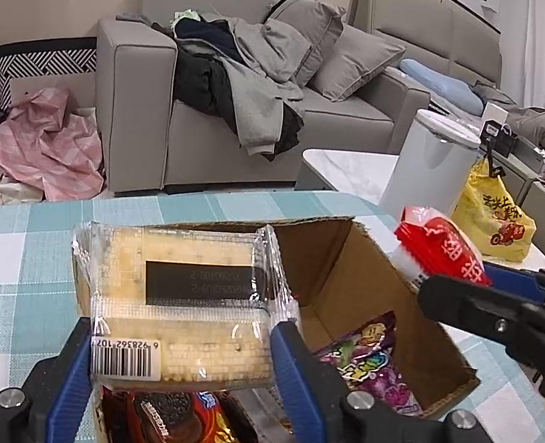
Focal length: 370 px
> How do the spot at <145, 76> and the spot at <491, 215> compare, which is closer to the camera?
spot at <491, 215>
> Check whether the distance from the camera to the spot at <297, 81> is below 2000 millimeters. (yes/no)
yes
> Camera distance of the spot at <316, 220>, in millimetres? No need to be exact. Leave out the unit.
263
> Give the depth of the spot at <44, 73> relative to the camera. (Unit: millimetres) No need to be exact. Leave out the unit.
1390
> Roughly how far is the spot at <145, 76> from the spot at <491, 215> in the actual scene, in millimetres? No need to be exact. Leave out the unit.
968
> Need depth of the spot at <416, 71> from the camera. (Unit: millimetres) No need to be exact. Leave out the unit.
1973
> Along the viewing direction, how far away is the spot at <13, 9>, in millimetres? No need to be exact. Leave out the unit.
1166
